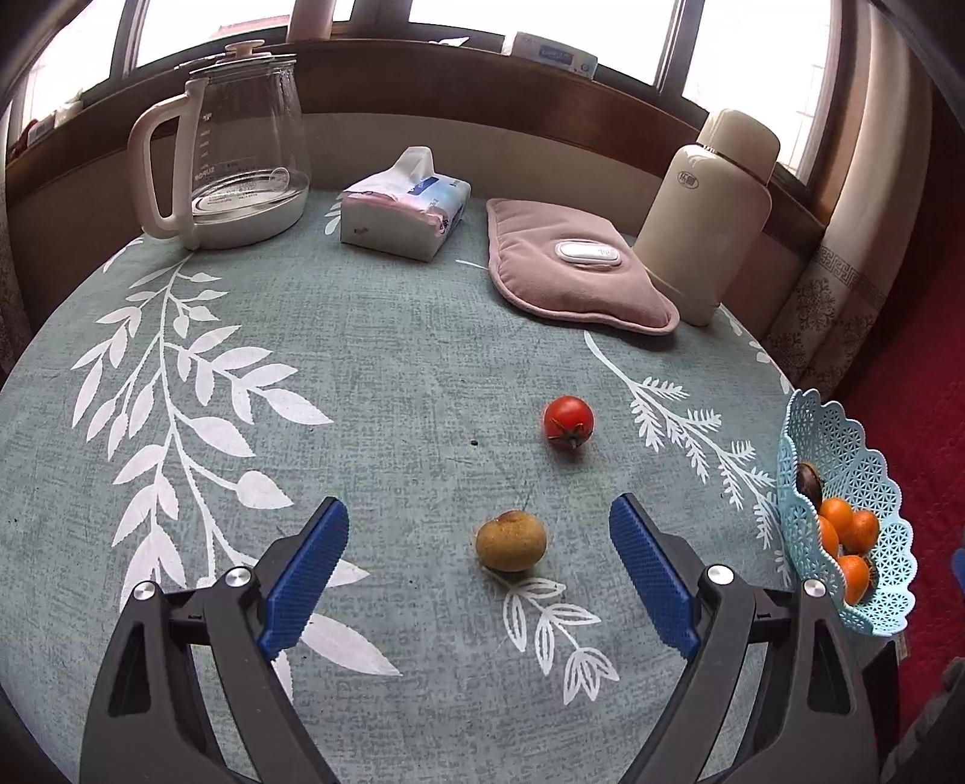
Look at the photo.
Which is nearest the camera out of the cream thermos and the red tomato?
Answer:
red tomato
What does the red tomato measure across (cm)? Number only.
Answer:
2.8
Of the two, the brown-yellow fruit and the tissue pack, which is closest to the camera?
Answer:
brown-yellow fruit
